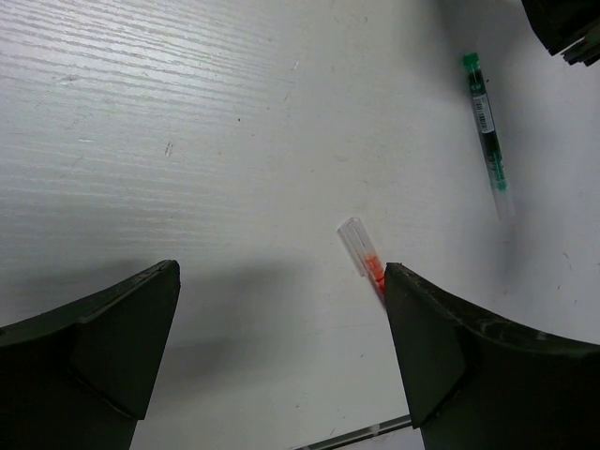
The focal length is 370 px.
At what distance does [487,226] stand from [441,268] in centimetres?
6.0

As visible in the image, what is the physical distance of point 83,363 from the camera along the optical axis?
3.28 inches

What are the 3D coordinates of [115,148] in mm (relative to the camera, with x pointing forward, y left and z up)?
(169, 82, 37)

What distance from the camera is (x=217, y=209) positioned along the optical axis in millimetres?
198

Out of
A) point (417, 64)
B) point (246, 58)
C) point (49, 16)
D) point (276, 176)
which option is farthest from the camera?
point (417, 64)

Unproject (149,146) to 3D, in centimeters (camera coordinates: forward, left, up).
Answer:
(17.5, 6.9, 3.9)

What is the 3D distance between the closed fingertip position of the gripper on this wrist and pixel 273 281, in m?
0.076

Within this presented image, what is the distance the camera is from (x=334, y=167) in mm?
227

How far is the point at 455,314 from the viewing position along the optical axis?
0.090m

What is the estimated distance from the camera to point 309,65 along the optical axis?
20.5 centimetres

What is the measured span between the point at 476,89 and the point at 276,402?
0.859 ft

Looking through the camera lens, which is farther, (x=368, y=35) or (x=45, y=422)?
(x=368, y=35)

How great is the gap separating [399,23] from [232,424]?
0.895ft

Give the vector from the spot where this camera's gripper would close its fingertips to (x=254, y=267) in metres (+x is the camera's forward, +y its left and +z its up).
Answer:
(0.067, 0.017, -0.006)

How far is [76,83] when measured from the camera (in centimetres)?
15.6

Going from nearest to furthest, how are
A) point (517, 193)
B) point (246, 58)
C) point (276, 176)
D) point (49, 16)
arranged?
1. point (49, 16)
2. point (246, 58)
3. point (276, 176)
4. point (517, 193)

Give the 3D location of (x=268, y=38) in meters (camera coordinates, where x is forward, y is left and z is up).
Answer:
(0.191, 0.013, 0.099)

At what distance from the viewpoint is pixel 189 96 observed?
7.04 inches

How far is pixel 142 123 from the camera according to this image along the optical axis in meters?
0.172

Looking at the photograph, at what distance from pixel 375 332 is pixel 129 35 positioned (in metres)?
0.240

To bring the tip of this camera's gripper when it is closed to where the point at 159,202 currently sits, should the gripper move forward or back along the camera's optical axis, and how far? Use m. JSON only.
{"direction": "forward", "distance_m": 0.033}

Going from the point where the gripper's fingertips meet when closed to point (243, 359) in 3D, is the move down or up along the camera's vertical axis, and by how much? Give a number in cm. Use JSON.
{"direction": "down", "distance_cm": 6.4}

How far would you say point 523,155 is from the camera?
1.035ft

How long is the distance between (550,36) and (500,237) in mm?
169

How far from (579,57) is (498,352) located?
226mm

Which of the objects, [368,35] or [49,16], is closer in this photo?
[49,16]
